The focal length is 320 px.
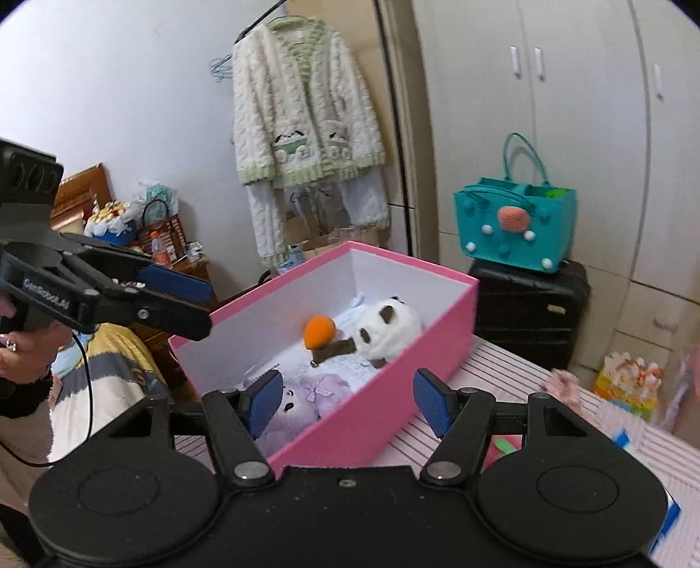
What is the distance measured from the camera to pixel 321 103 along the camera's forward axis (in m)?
1.005

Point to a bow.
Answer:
[317, 390]

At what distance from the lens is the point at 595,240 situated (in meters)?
0.733

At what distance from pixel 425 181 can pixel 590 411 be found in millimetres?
1093

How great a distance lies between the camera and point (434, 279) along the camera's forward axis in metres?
0.378

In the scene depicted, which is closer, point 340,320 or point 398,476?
point 398,476

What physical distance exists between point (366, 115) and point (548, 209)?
0.750m

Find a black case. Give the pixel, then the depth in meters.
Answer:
[532, 310], 0.767 meters

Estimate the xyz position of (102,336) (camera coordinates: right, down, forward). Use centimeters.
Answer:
(-90.4, 12.5, 95.5)

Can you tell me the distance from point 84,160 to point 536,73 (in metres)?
1.749

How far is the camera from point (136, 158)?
116.3 centimetres

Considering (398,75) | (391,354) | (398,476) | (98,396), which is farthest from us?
(398,75)

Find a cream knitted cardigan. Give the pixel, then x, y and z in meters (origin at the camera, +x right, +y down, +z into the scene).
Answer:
(306,105), at (-0.136, -0.690, 0.982)

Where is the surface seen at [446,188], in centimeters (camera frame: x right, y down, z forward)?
(34.3, -39.0, 102.1)

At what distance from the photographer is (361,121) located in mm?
1069

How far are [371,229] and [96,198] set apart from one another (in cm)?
126.2

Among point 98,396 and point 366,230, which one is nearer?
point 98,396

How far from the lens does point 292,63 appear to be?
88.4 centimetres

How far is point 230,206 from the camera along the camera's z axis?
1.552 m

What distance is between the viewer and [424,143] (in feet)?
3.643
